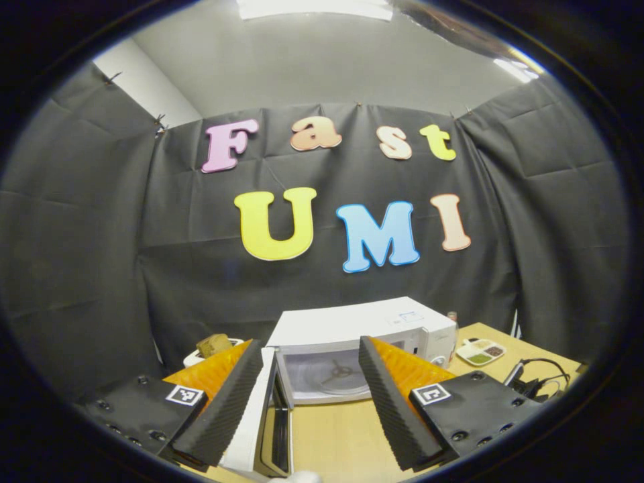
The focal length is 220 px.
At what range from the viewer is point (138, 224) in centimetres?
71.1

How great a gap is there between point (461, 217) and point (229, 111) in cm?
276.1

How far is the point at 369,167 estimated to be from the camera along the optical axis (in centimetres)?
98.2

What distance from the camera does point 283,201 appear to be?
908mm

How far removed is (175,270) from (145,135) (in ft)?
3.024

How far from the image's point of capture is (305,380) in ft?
1.649

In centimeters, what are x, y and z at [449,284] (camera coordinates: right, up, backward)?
(61.3, -23.1, -88.1)

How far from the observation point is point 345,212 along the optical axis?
917 mm

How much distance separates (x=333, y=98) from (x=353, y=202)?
1.913 meters

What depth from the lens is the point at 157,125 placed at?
0.860 metres

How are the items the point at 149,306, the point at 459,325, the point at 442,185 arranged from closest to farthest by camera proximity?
1. the point at 149,306
2. the point at 459,325
3. the point at 442,185

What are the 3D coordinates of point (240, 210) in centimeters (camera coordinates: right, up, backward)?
(-34.7, 15.3, -86.2)

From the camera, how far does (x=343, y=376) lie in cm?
51.5

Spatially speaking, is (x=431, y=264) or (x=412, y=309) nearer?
(x=412, y=309)

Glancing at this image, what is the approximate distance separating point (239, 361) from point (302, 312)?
58.3 cm

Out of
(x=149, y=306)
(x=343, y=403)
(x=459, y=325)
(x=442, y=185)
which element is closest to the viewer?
(x=343, y=403)

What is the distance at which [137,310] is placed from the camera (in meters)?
0.605

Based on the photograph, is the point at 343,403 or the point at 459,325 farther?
the point at 459,325

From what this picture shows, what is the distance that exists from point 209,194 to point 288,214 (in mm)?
386

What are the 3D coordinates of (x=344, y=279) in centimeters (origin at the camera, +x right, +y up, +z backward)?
(9.4, -17.7, -86.6)

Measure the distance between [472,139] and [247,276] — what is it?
5.454ft

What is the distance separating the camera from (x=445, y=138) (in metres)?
1.074

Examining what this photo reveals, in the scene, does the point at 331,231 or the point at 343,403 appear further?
the point at 331,231
